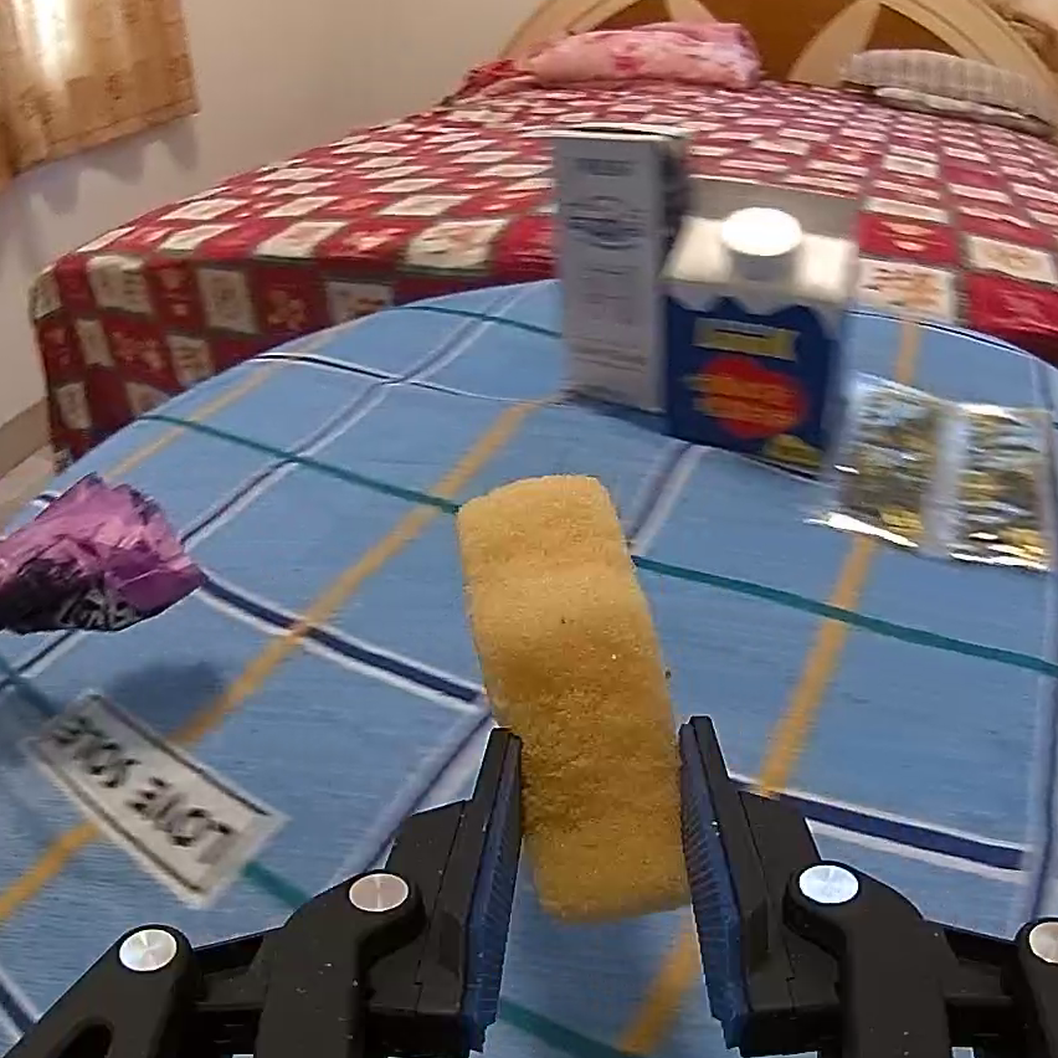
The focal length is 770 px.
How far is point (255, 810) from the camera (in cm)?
18.9
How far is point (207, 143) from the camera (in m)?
1.861
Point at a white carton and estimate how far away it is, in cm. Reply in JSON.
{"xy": [621, 263], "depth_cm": 31.2}
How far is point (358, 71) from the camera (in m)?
2.329
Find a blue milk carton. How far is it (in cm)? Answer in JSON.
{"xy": [758, 338], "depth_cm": 29.1}
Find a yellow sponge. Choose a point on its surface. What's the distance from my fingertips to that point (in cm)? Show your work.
Where the fingertips would meet: at (596, 767), depth ~ 12.9 cm
Yellow sponge: at (578, 686), depth ~ 11.5 cm
Forward = object depth - fingertip depth = 11.5 - 12.9 = -1.4 cm
Right of the fingertips ~ -0.3 cm
Down from the fingertips ~ -1.7 cm
Distance = sqrt(forward**2 + right**2 + down**2) = sqrt((-1.4)**2 + (-0.3)**2 + (-1.7)**2) = 2.2 cm
